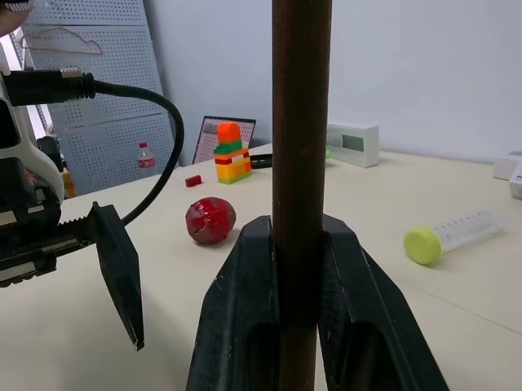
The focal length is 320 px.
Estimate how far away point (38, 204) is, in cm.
15.5
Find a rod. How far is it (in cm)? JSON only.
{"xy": [302, 22], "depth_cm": 6.4}
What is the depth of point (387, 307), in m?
0.06
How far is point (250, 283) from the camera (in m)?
0.06
